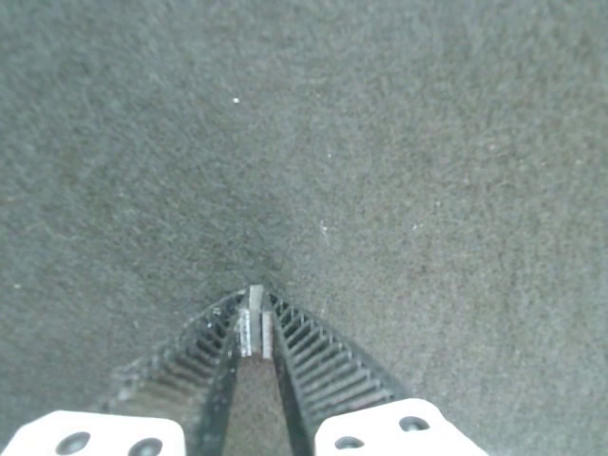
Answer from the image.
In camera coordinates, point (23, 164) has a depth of 142 mm.
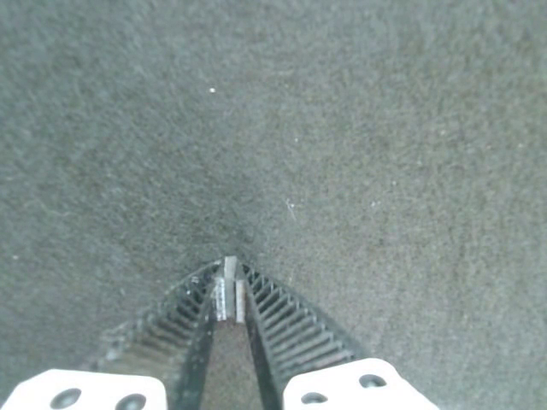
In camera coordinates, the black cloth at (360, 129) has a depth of 147 mm.
